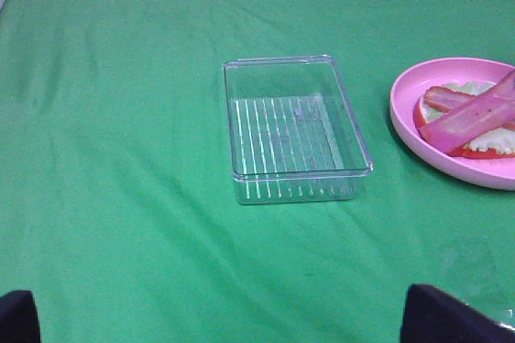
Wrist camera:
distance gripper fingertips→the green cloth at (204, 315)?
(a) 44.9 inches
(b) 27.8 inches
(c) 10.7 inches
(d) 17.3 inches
c
